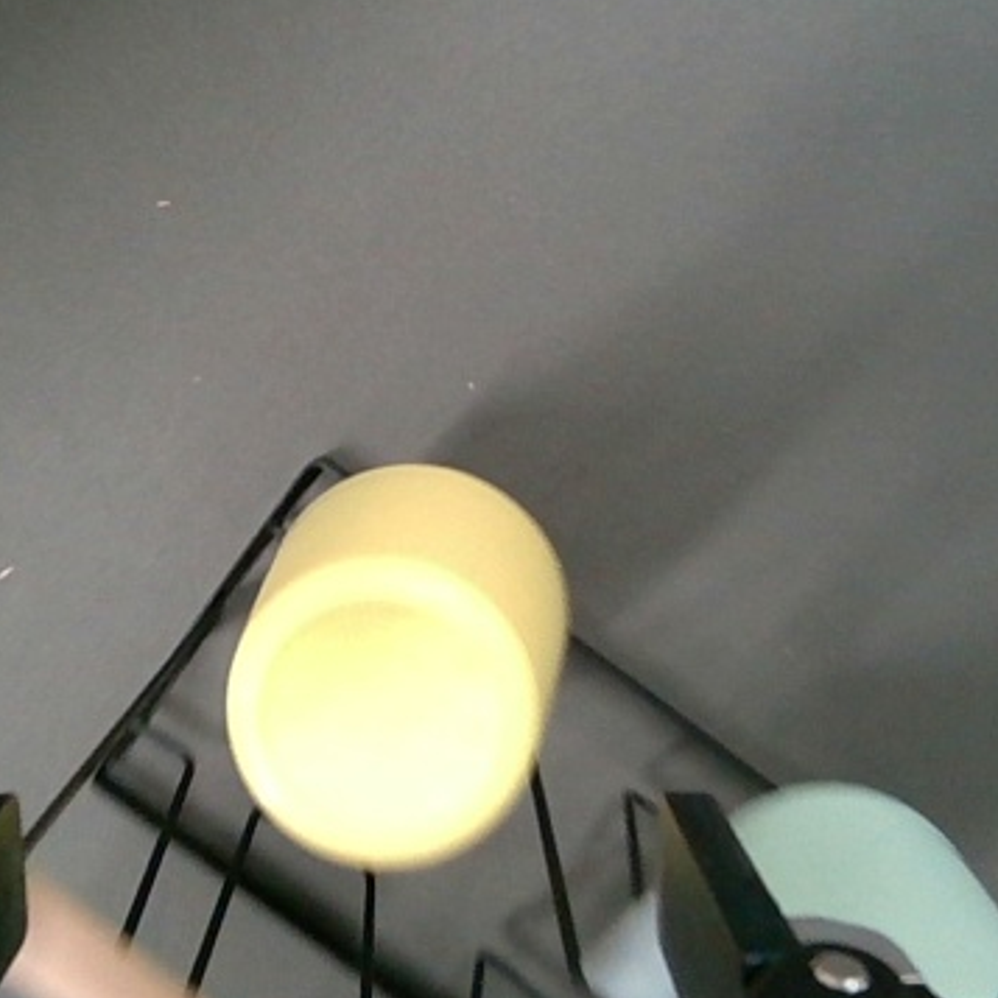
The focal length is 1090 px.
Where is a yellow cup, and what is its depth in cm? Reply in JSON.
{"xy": [398, 663], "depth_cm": 19.0}
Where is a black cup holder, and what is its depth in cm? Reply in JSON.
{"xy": [328, 898], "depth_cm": 36.0}
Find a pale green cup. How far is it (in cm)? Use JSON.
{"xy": [862, 918], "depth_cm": 22.8}
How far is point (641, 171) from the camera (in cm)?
32.8
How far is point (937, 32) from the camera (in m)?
0.319
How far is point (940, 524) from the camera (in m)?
0.335
